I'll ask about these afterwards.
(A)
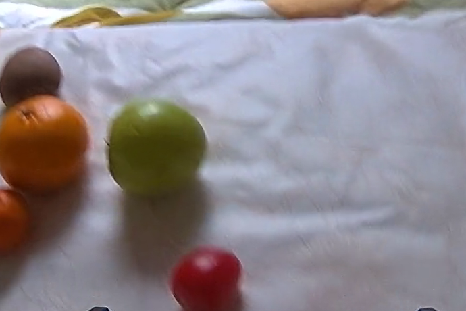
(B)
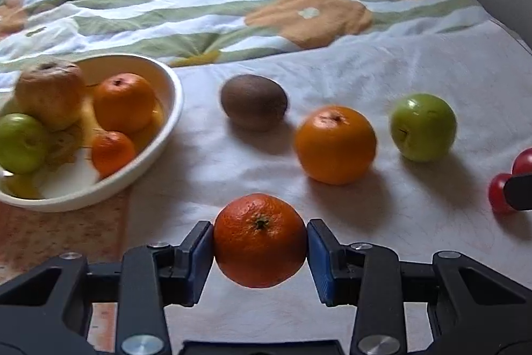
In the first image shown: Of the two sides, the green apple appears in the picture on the left.
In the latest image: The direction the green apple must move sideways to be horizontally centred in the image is left.
